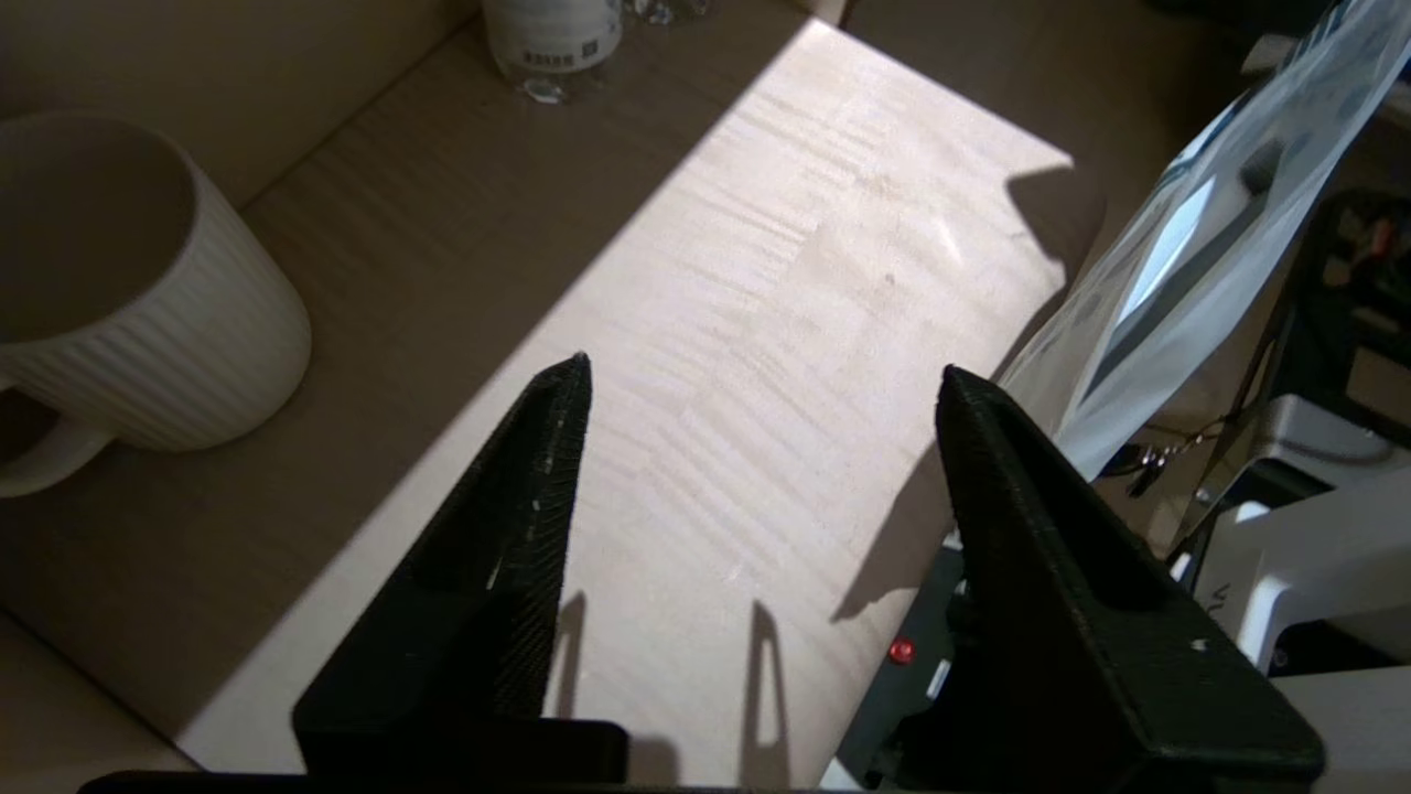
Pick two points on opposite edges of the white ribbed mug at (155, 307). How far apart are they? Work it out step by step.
True size: about 11.4 cm
Edge pixels: (155, 133), (155, 449)
Size in pixels = 449 - 133 = 316 px
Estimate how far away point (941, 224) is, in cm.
36.6
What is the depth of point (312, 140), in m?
0.348
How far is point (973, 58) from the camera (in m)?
1.497
